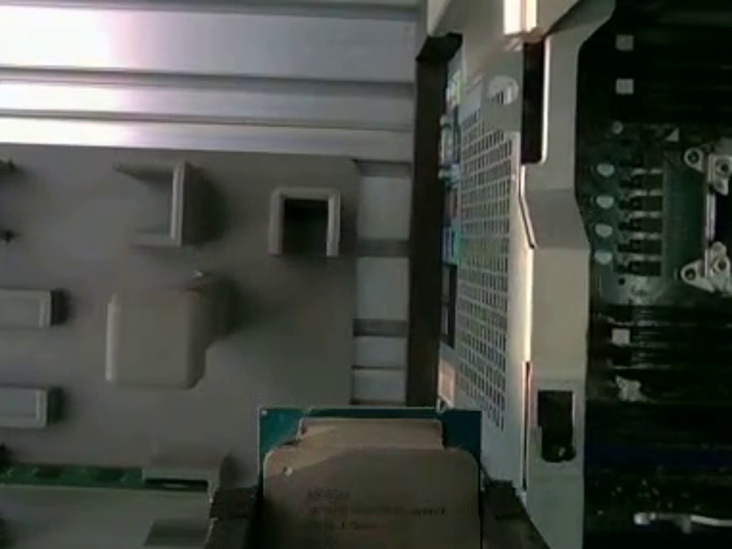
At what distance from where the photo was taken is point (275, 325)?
37.6 centimetres

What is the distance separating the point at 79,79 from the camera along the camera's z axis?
0.370m

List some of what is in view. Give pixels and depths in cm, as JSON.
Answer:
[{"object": "cpu", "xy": [369, 546], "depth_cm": 15.4}]

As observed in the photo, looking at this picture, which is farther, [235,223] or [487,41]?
[235,223]

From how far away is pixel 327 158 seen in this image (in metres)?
0.374

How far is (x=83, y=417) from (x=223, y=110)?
0.547 feet

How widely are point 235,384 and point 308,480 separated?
22.9cm

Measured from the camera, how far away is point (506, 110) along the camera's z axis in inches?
9.00

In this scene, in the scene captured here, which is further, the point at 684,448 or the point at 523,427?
the point at 684,448

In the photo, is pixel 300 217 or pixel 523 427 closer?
pixel 523 427

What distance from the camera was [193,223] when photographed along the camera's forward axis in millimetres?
355

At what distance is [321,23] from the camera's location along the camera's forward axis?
0.377 meters

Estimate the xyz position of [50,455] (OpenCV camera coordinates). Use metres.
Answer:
(-0.155, 0.089, 0.371)

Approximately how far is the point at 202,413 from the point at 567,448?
0.686 feet

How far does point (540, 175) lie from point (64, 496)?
0.282m

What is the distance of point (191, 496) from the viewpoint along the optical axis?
355mm

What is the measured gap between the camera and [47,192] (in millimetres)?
365

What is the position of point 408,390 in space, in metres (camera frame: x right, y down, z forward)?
(0.020, 0.055, 0.369)
